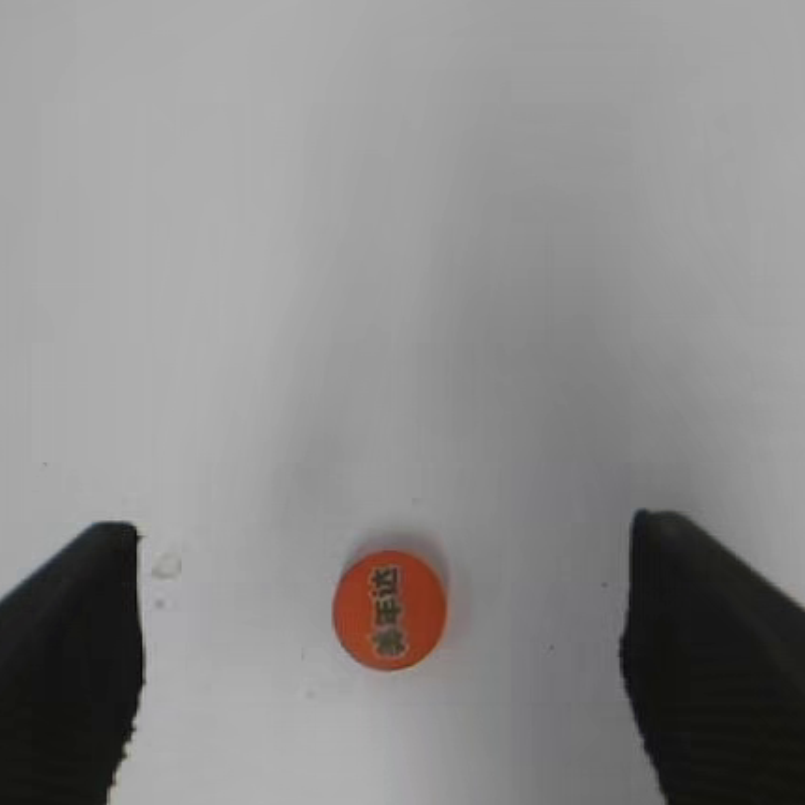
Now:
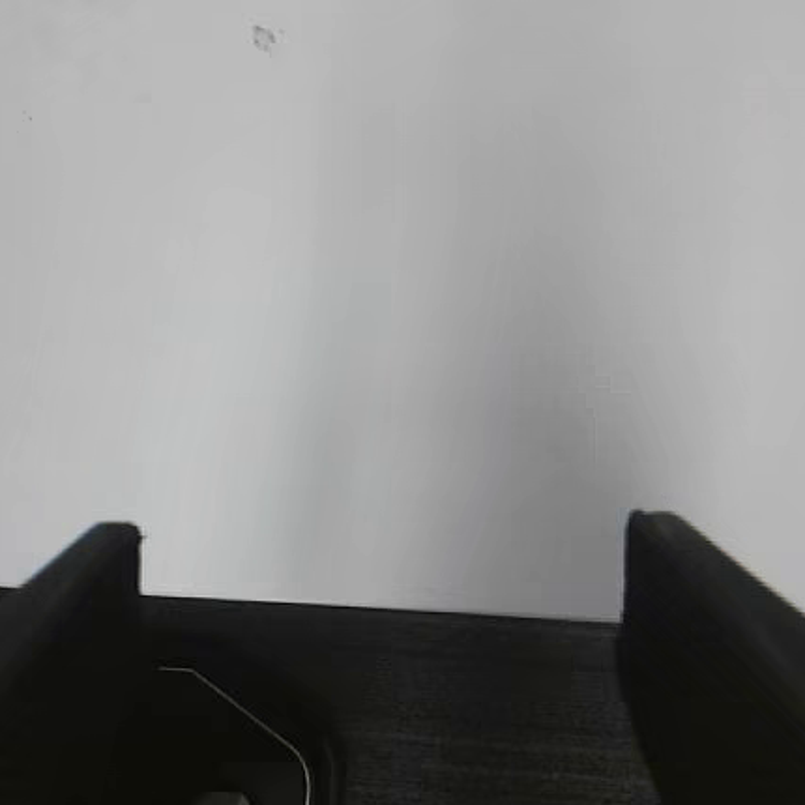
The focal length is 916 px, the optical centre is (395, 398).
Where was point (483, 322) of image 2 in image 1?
out of view
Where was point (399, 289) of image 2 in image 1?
out of view
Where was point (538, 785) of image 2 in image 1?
out of view
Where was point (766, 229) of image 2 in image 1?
out of view
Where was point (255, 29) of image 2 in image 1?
out of view
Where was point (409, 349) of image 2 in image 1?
out of view
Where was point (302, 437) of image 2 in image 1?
out of view
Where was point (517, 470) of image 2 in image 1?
out of view
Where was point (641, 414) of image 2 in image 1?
out of view
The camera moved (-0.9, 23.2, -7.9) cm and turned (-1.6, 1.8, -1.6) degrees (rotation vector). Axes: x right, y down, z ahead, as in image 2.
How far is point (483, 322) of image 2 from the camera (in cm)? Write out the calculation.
Same point in image 1: out of view, so can't triangulate
Depth by eye ≈ 28.9 cm
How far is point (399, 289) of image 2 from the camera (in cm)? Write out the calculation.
Same point in image 1: out of view, so can't triangulate
Depth by eye ≈ 29.0 cm
